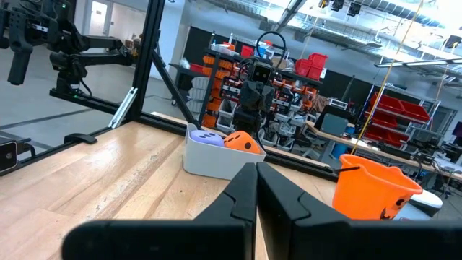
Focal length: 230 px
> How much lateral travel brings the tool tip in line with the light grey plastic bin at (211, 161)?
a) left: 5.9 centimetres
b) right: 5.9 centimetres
a
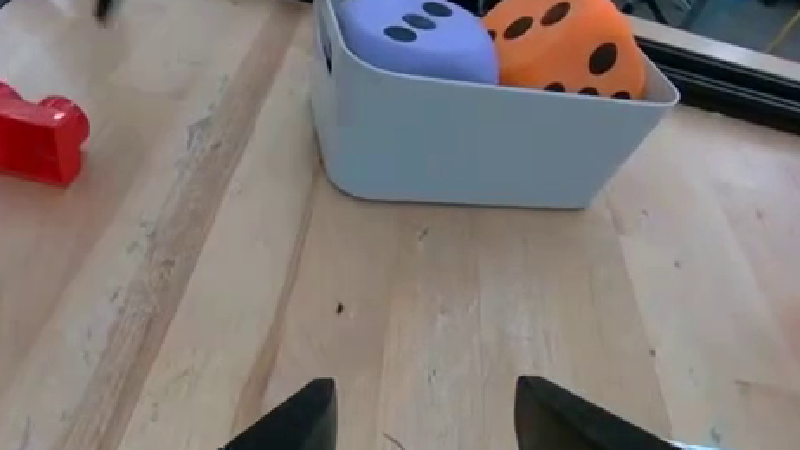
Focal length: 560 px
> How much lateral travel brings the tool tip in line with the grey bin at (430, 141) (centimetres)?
Right: 2.0 centimetres
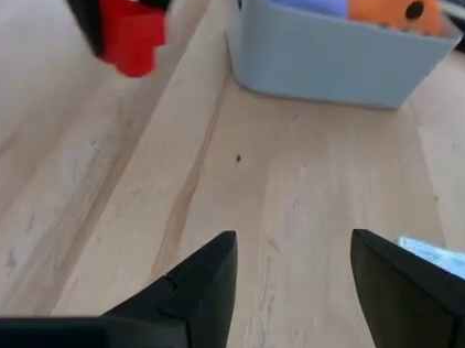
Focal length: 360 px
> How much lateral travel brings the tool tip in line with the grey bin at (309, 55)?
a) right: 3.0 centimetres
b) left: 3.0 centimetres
a
